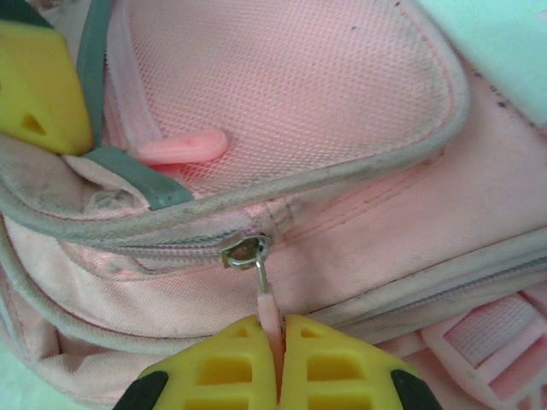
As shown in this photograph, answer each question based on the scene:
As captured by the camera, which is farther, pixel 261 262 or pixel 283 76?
pixel 283 76

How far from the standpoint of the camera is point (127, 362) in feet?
0.39

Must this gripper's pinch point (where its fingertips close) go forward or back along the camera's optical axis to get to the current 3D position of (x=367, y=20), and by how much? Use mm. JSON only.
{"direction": "forward", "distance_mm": 24}

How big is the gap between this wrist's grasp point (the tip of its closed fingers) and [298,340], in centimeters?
1.9

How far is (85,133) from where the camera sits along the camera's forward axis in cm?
10.2

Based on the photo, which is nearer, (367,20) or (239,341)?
(239,341)

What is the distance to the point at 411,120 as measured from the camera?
0.10 metres

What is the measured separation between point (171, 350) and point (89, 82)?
0.09 m

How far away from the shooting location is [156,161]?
10.4 centimetres

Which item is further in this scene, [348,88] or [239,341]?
[348,88]

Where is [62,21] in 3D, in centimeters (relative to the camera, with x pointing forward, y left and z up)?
(12.2, 7.7, 6.8)

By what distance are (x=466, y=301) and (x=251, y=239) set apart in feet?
0.24

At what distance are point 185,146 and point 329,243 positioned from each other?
0.177ft

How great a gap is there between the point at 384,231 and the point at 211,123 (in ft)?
0.22

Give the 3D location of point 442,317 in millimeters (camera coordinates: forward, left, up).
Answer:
(109, -55, -36)

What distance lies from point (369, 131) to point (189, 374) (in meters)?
0.08

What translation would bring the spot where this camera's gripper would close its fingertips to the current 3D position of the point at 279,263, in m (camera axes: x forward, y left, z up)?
(0.011, -0.001, 0.018)

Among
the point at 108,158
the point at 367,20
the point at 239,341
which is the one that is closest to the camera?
the point at 239,341

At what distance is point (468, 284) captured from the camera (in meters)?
0.11

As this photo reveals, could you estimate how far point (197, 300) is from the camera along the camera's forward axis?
10.2cm

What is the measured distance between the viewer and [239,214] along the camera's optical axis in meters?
0.09

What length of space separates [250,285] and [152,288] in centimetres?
3.1

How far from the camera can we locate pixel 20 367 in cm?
19.9

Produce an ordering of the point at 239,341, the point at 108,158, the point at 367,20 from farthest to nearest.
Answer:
the point at 367,20 > the point at 108,158 > the point at 239,341

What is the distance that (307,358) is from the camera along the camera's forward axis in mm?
70

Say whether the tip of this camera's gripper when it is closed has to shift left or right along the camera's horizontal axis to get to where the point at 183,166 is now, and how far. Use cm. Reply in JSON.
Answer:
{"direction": "left", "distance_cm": 2.9}

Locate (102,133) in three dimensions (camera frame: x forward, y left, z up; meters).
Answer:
(0.111, 0.057, 0.025)
